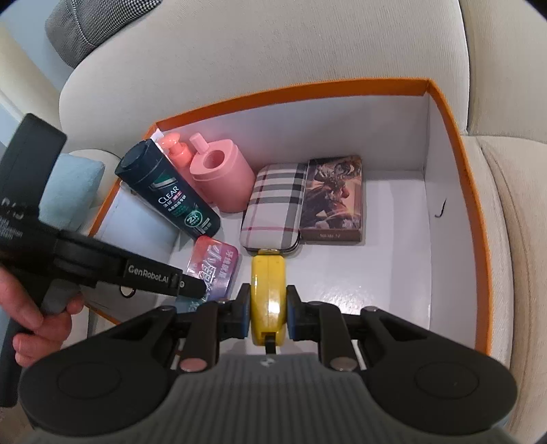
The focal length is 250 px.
Input: Swinging the camera to the right, is the dark shampoo bottle at (x=143, y=168) lost from view later or earlier than the middle of the current shot?
Output: earlier
Input: If the dark shampoo bottle at (x=143, y=168) had to be moved to sit on the centre marker, should it go right or left?
Output: right
